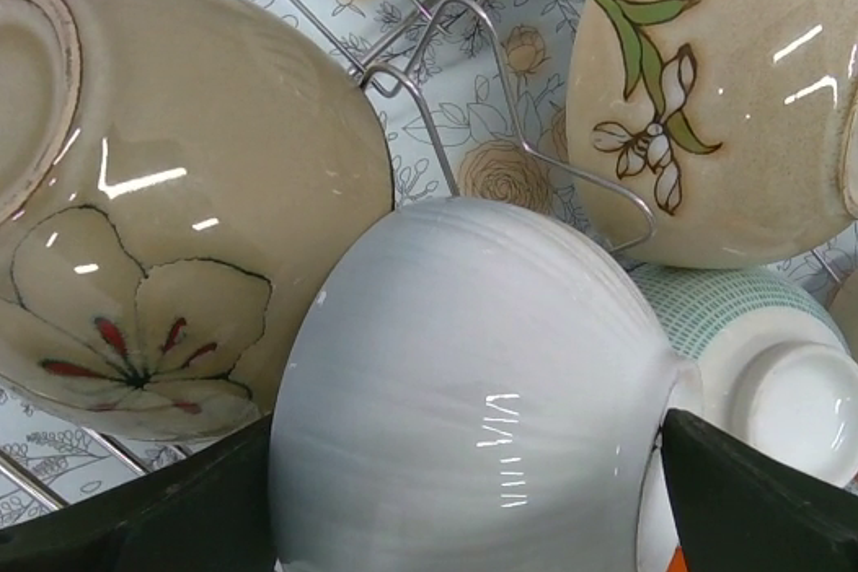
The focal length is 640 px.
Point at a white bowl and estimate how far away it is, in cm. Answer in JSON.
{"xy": [470, 502], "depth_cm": 10.8}
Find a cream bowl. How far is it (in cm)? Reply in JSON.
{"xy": [144, 206], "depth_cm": 11.1}
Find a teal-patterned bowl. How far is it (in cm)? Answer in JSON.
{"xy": [733, 313], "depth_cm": 20.2}
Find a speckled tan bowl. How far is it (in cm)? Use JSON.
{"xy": [733, 111], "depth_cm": 15.1}
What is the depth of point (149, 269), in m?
0.112
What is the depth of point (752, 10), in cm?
14.5
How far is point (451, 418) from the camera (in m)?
0.109
